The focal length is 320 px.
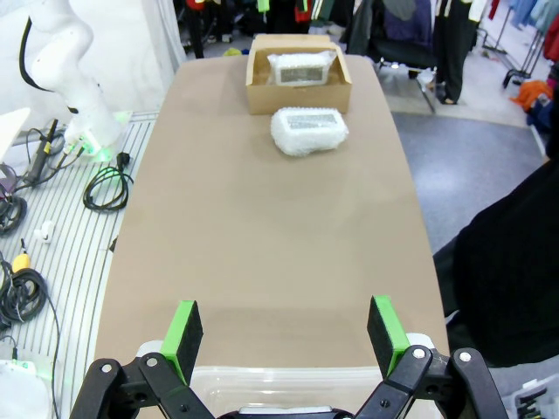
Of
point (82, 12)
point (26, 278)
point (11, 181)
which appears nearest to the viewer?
point (26, 278)

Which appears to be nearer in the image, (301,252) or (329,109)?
(301,252)

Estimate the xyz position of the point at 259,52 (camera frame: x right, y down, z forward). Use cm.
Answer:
(-5.5, -44.0, 78.4)

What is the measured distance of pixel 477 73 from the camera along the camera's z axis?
2572mm

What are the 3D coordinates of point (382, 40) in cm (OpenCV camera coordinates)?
(75.6, -129.9, 203.4)

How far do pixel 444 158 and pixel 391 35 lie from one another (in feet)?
3.304

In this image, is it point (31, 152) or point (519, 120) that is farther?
point (519, 120)

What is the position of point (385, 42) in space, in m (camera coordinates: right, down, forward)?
(0.775, -1.276, 2.017)

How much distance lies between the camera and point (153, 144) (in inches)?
27.84

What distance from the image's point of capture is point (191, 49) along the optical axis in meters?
2.586

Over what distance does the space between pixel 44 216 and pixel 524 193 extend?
119.8cm

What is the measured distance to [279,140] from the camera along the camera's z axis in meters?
0.638

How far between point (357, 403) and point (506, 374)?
134.6 cm

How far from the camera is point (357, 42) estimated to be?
204.2 centimetres

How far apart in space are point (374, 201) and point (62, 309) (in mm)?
754

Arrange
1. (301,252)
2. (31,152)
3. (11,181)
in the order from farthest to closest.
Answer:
(31,152) → (11,181) → (301,252)

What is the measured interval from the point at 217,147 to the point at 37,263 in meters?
0.591

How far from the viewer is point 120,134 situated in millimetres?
917

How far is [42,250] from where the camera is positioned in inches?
27.83

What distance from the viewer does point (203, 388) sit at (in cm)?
37.1

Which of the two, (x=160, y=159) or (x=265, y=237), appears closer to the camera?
(x=265, y=237)

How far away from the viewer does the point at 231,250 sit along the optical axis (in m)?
0.554

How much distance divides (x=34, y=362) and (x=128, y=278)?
38.3cm
